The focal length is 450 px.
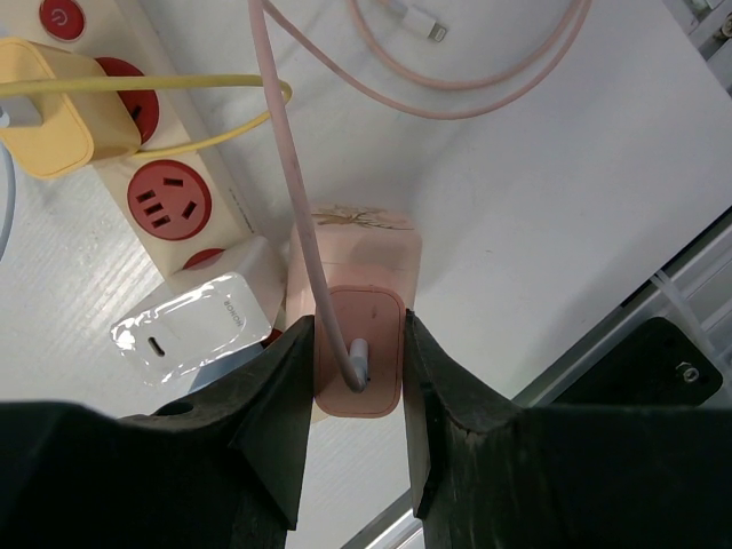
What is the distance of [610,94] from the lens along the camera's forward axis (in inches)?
9.14

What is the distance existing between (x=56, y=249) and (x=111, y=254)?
2.8 cm

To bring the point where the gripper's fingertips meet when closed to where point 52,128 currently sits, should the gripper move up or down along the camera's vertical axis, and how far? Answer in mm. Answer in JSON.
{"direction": "up", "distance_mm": 67}

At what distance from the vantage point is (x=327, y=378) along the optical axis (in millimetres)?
139

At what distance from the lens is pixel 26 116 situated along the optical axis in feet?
0.47

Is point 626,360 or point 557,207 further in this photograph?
point 626,360

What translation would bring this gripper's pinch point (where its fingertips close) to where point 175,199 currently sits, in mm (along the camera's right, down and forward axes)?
(-85, -51, 53)

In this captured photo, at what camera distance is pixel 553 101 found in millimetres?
231

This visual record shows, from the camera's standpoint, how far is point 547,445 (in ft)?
0.11

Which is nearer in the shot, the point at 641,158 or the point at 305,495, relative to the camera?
the point at 641,158

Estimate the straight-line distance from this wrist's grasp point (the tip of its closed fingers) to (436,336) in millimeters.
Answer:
129

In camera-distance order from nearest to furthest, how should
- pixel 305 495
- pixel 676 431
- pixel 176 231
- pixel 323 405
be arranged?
1. pixel 676 431
2. pixel 323 405
3. pixel 176 231
4. pixel 305 495

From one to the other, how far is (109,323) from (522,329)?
0.24m

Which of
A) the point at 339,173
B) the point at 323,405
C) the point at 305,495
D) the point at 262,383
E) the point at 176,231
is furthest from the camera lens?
the point at 305,495

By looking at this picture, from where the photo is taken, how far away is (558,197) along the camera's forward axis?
24.8 cm

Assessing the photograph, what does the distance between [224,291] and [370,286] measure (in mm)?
56

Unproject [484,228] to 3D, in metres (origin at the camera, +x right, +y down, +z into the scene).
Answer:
(0.061, -0.025, 0.250)

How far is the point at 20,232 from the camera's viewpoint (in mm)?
232

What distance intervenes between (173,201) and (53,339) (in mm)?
125

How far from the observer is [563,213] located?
0.25 m

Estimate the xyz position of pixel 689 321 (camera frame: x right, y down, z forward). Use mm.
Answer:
(191, 30, 271)

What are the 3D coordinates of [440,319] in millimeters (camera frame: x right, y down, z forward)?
(39, 28, 266)

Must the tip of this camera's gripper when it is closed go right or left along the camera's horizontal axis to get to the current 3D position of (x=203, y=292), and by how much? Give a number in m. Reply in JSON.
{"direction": "left", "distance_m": 0.056}

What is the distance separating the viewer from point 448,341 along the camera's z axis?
27.1 cm

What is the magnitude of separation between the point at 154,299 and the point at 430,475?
0.14 metres
